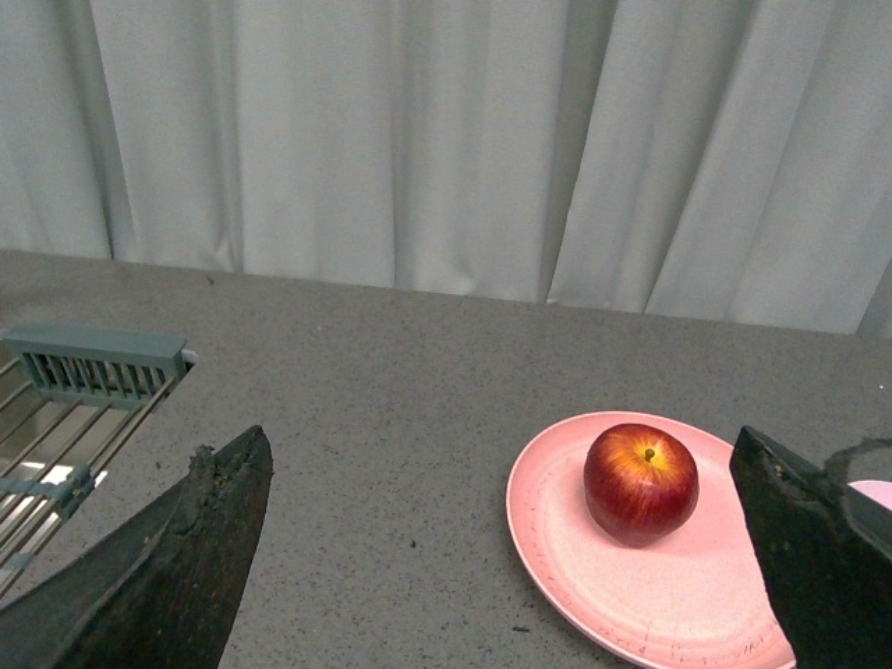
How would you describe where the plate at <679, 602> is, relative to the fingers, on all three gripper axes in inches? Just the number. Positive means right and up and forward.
[5.9, -10.8, 6.2]
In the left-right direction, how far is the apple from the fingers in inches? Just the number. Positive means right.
4.8
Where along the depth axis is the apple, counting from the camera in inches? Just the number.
14.8
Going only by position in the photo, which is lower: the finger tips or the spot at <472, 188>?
the finger tips
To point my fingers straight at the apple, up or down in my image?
down
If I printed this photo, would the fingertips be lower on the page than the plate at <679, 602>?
no
